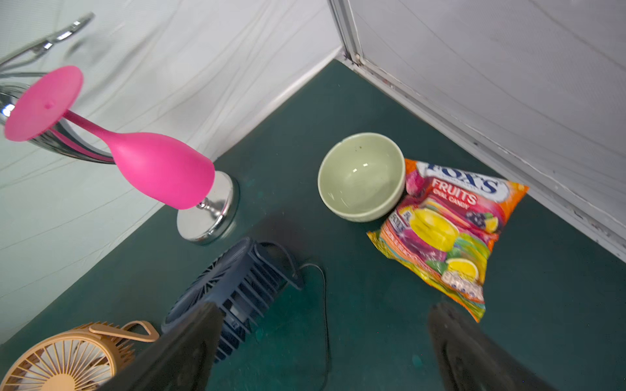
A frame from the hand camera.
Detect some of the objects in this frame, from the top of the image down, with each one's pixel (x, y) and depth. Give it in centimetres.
pink wine glass: [164, 168]; 26.9 cm
light green bowl: [361, 178]; 34.0 cm
colorful candy bag: [449, 223]; 22.6 cm
dark blue fan: [244, 282]; 24.6 cm

